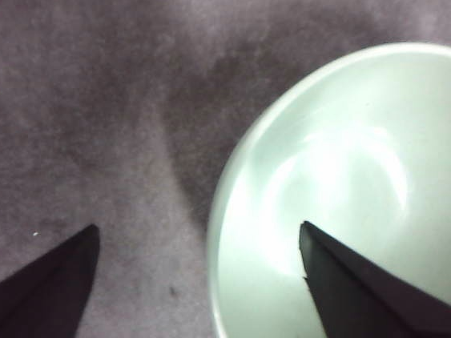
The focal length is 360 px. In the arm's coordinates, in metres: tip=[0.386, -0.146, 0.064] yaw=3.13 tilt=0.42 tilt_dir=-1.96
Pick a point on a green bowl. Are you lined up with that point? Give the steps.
Green bowl: at (347, 155)
Where the gripper would land: (203, 233)
Offset right in the image ≈ 0.070 m
Offset up in the image ≈ 0.026 m
Image right, in the arm's axes = (cos(yaw), sin(yaw)) = (cos(3.13), sin(3.13)) = (-1.000, 0.012)
Image up, in the arm's axes = (-sin(yaw), cos(yaw)) = (-0.012, -1.000)
Move = offset right × image right + offset up × image up = 0.070 × (-1.000, 0.012) + 0.026 × (-0.012, -1.000) = (-0.070, -0.025) m
Goal = tip + move = (0.386, -0.146) + (-0.070, -0.025) = (0.316, -0.171) m
Length of the move = √((-0.070)² + (-0.025)²) = 0.074 m
Lined up (within 0.02 m)? 0.074 ≥ 0.02, so no
